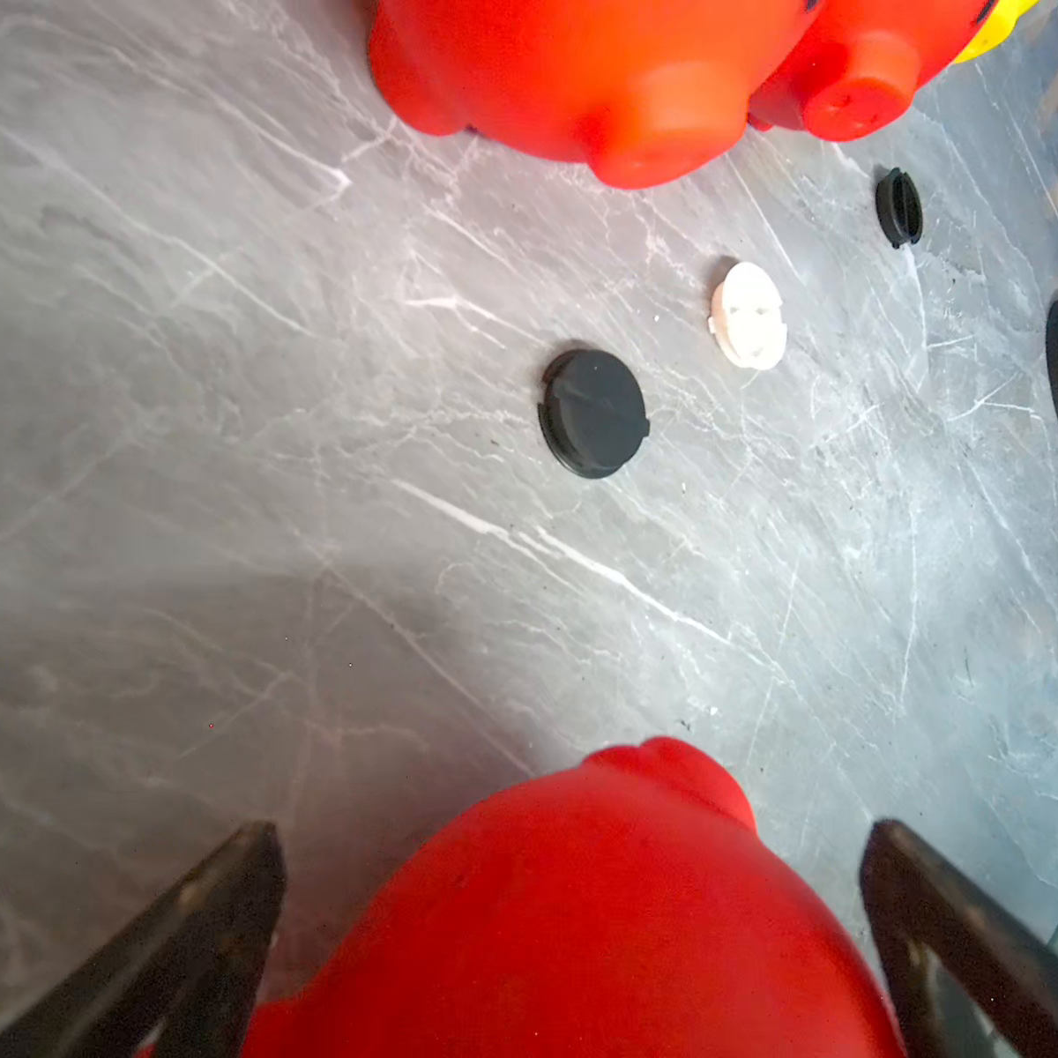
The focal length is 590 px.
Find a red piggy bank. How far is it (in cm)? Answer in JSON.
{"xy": [616, 85], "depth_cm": 11.1}
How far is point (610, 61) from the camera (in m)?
0.107
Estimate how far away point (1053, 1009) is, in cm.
6.2
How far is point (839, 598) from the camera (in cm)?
24.6
